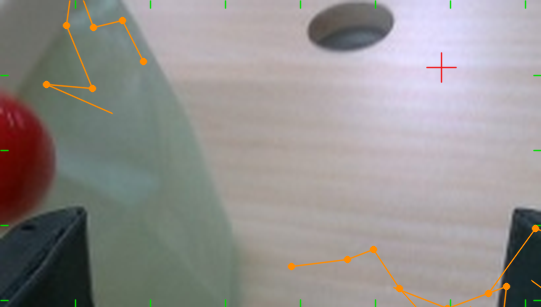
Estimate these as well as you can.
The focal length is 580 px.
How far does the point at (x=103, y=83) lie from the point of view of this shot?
The camera is 14.9cm from the point at (x=103, y=83).
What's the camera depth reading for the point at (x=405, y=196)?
That's 25.1cm.
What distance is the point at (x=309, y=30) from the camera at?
About 35.3cm from the camera.
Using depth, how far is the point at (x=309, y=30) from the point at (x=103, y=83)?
approx 22.1cm
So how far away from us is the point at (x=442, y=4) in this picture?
Maybe 34.3cm.
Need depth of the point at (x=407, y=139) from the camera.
Close to 27.5cm.
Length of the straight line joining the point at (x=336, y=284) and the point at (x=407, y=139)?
Looks like 8.4cm.
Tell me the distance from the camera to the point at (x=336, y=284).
It's roughly 22.8cm from the lens.
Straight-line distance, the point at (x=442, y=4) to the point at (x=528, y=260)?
Around 27.7cm.
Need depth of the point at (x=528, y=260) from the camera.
That's 9.2cm.
